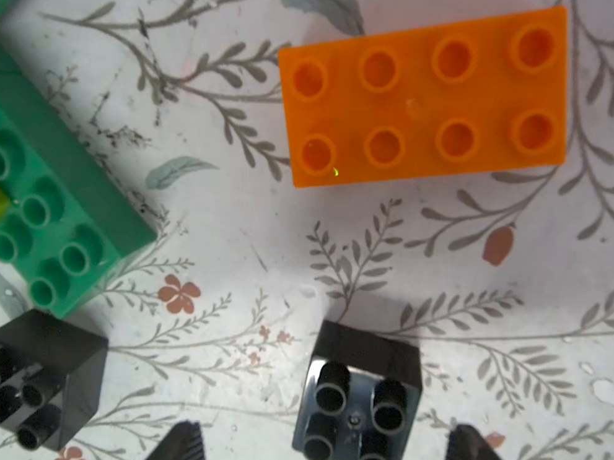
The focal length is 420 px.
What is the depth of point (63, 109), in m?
0.135
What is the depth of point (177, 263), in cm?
14.1
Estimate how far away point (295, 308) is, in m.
0.137
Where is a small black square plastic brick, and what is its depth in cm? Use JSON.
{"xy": [364, 387], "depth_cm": 11.6}
